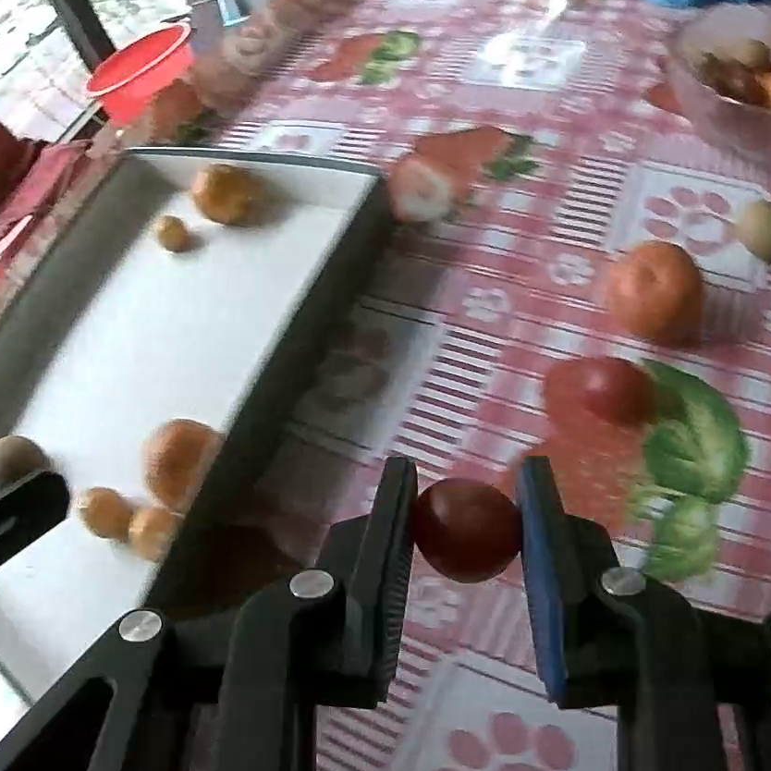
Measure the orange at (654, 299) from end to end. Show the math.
Actual size: about 3.7 cm
Endpoints: (654, 241), (654, 340)
Size in the image = 340 - 241 = 99 px
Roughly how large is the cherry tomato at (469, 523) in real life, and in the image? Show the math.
Actual size: about 2.1 cm
Endpoints: (430, 563), (501, 492)
Size in the image = sqrt((501 - 430)^2 + (563 - 492)^2) = 100 px
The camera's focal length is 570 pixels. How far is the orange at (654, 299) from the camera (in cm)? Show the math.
Distance from the camera = focal length * actual size / size in the image = 570 * 3.7 / 99 = 21.3 cm
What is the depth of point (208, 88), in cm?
39.2
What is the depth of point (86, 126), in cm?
135.2
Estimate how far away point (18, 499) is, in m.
0.120
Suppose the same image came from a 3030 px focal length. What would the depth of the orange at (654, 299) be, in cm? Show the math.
Distance from the camera = focal length * actual size / size in the image = 3030 * 3.7 / 99 = 113.2 cm
